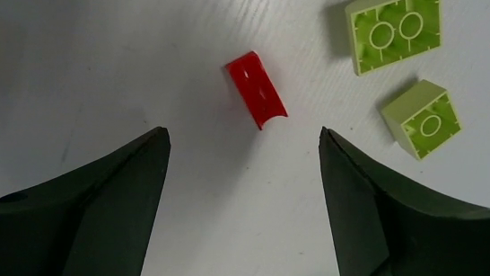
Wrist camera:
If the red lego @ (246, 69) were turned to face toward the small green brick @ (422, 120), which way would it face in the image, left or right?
Right
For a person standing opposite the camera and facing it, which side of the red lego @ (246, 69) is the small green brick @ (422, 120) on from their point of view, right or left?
Left
